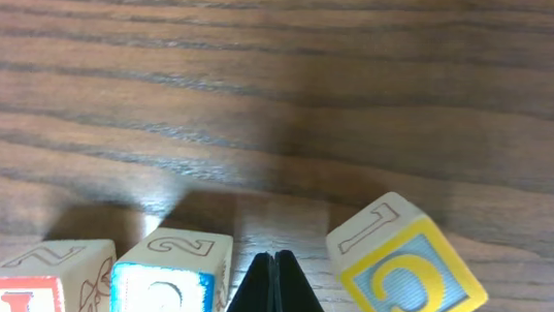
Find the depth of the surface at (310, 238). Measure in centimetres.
about 12.1 cm
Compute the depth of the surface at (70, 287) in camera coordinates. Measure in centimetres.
about 9.7 cm
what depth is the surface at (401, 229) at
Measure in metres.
about 0.088 m
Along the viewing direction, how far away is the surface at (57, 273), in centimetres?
about 9.6 cm
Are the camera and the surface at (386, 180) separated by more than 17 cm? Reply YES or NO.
NO
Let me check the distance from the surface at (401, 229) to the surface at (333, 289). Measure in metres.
about 0.047 m
